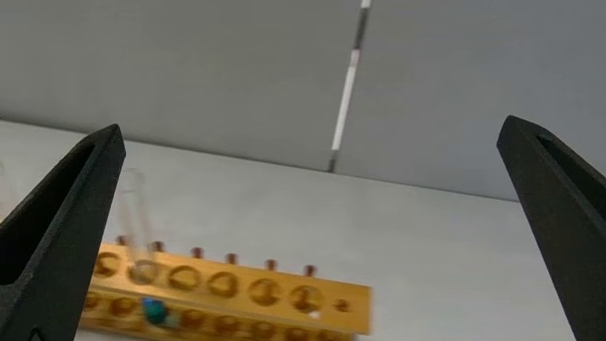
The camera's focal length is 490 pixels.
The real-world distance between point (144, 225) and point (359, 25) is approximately 0.241 m.
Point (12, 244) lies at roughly 0.085 m from the camera.
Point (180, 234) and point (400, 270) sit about 0.216 m from each other.
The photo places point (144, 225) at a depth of 0.300 m.
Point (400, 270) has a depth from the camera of 0.478 m.
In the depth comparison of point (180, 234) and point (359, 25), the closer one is point (359, 25).
